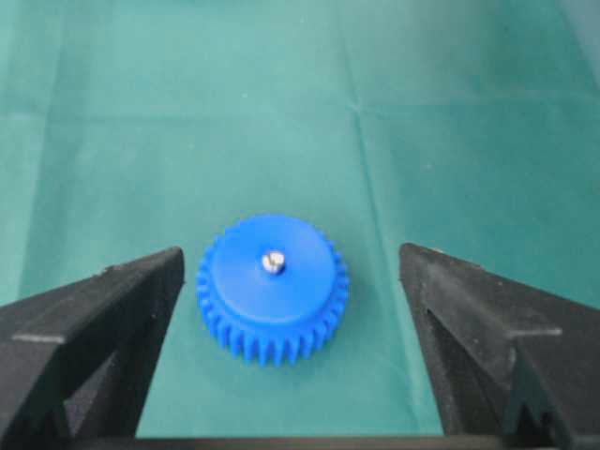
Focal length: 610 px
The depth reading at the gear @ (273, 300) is 35 centimeters.
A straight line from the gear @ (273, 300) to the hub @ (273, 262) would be 2 centimeters long.
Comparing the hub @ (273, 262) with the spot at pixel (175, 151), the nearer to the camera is the hub @ (273, 262).
